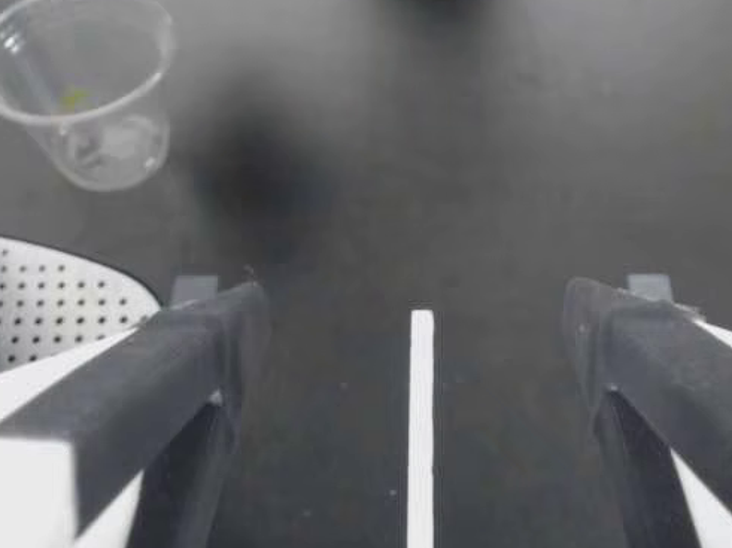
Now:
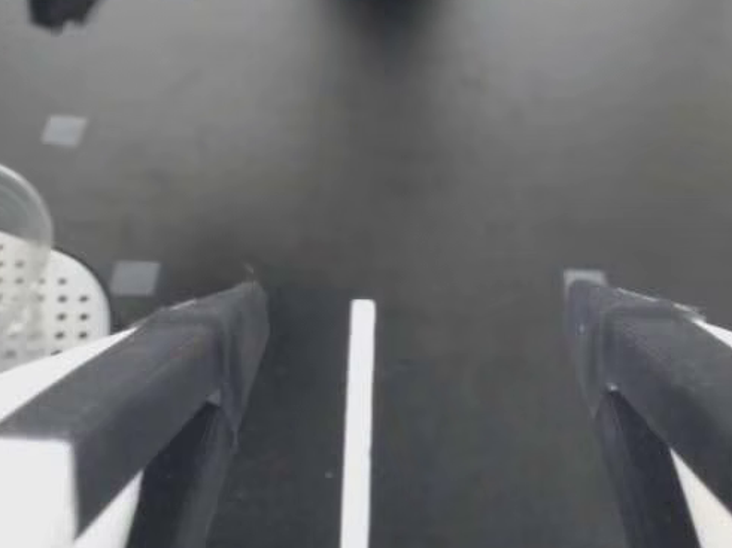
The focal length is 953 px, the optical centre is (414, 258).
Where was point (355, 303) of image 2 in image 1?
[414, 313]
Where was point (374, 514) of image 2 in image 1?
[439, 532]
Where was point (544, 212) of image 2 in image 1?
[606, 213]
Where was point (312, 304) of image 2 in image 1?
[371, 316]
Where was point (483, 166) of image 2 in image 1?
[542, 166]
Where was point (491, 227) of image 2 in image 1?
[551, 230]
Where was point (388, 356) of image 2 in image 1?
[449, 368]
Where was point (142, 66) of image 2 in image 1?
[194, 73]
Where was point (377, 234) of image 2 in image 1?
[435, 241]
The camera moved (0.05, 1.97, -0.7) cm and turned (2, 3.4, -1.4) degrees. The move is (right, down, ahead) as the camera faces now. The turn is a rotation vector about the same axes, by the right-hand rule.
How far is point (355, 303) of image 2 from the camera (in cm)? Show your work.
Match in image 1: (414, 313)
Lens distortion: small
With the camera's turn undone = (414, 313) rotated by (-2, -3.4, 1.4) degrees = (356, 346)
Shift in y = 346 - 303 = 43 px
Pixels from centre = 346 - 258 = 88 px
Depth = (focal length × move down - pixels from centre × move ahead) / shift = (953 × 1.97 - 88 × (-0.7)) / 43 = (1877.41 - (-61.6)) / 43 = 1939.01 / 43 = 45.1 cm
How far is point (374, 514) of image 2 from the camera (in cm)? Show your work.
Match in image 1: (439, 532)
Lens distortion: small
With the camera's turn undone = (439, 532) rotated by (-2, -3.4, 1.4) degrees = (375, 568)
Shift in y = 568 - 514 = 54 px
Pixels from centre = 568 - 258 = 310 px
Depth = (focal length × move down - pixels from centre × move ahead) / shift = (953 × 1.97 - 310 × (-0.7)) / 54 = (1877.41 - (-217)) / 54 = 2094.41 / 54 = 38.8 cm
